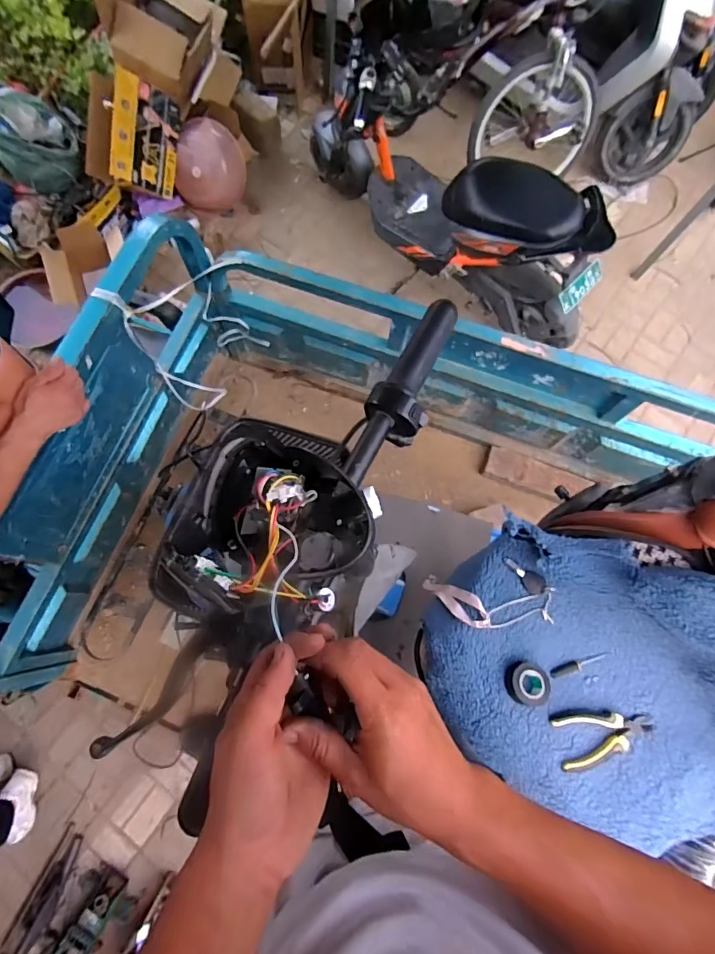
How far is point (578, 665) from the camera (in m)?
0.72
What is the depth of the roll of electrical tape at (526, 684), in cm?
69.2
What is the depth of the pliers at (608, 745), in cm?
68.7
